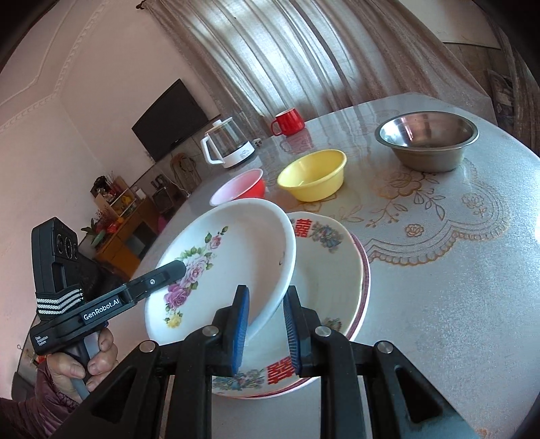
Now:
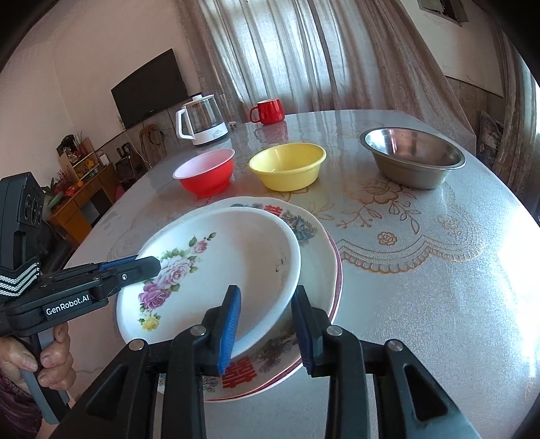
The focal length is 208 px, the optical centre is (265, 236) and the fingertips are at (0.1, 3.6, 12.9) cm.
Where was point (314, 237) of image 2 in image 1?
[341, 243]
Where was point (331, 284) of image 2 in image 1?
[357, 284]
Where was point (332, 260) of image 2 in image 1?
[357, 262]
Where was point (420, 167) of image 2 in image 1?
[435, 151]
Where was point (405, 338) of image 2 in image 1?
[437, 327]
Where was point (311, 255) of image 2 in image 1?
[340, 260]
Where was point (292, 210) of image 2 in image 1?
[320, 221]
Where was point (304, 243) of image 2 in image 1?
[334, 249]
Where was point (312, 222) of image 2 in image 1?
[338, 228]
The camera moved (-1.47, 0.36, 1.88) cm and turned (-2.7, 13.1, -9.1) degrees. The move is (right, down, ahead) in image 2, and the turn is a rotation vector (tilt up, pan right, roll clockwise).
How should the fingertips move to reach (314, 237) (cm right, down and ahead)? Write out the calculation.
In image 1: (341, 243)
Lens distortion: too large to triangulate
Depth by eye ≈ 16.2 cm
Right of the camera = (x - centre x) × depth / focal length = (314 - 265) × 16.2 / 208 = 3.8 cm
Down from the camera = (y - centre y) × depth / focal length = (237 - 236) × 16.2 / 208 = 0.1 cm
From the fingertips = (right, down, depth) - fingertips = (3.8, 0.1, 16.2) - (0.1, 3.6, 12.9) = (3.7, -3.5, 3.3) cm
Between the fingers? no
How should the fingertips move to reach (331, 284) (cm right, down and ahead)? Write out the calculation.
In image 1: (357, 284)
Lens distortion: too large to triangulate
Depth by eye ≈ 12.6 cm
Right of the camera ≈ 4.2 cm
Down from the camera ≈ 3.1 cm
From the fingertips = (right, down, depth) - fingertips = (4.2, 3.1, 12.6) - (0.1, 3.6, 12.9) = (4.1, -0.5, -0.3) cm
Between the fingers? maybe
